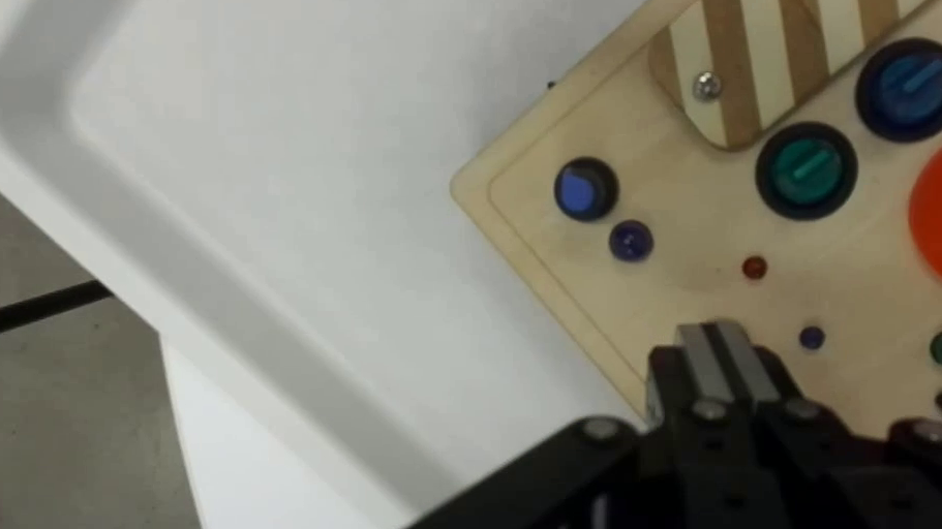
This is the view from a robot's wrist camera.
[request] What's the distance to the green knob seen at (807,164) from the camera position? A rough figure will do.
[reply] About 16 centimetres
